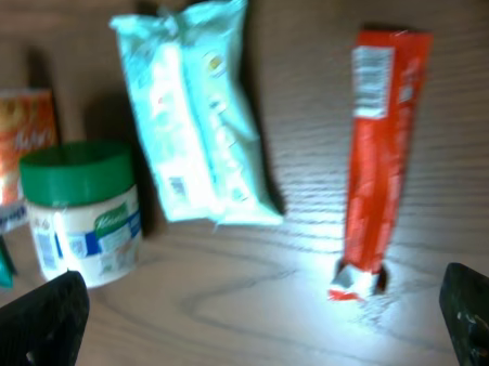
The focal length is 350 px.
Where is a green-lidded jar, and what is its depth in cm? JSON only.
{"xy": [78, 180], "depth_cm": 19.9}
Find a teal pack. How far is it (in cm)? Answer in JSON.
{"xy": [179, 47], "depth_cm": 18.0}
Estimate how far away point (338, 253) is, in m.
0.214
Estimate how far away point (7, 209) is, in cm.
28.9
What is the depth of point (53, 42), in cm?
24.7
